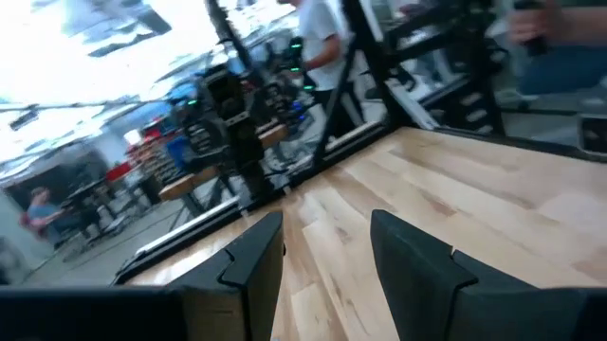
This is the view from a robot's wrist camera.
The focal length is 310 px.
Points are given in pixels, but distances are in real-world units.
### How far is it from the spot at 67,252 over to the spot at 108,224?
~2.3 feet

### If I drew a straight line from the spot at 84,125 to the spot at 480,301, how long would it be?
~17.7 feet

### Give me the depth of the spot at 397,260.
~0.3 feet

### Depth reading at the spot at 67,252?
~15.3 feet

